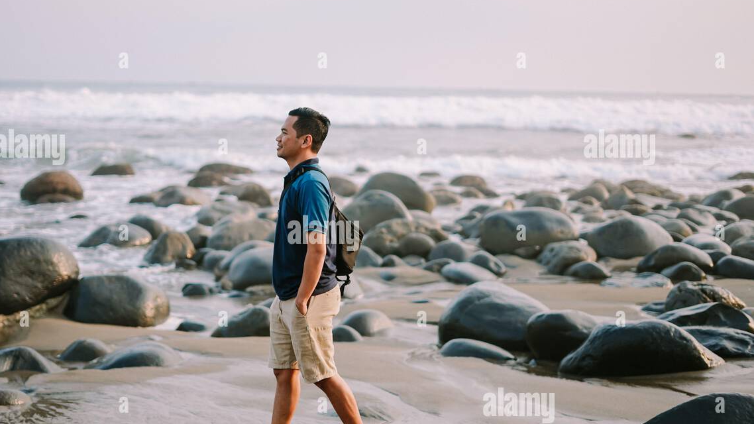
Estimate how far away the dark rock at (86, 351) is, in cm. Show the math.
Edge pixels: (61, 351), (108, 351)
Actual span ≈ 36.7 cm
Span in the image = 108 − 61 = 47 px
Focal length ≈ 790 px
Depth = focal length × actual span ÷ span in the image = 790 × 36.7 ÷ 47 = 616.9 cm
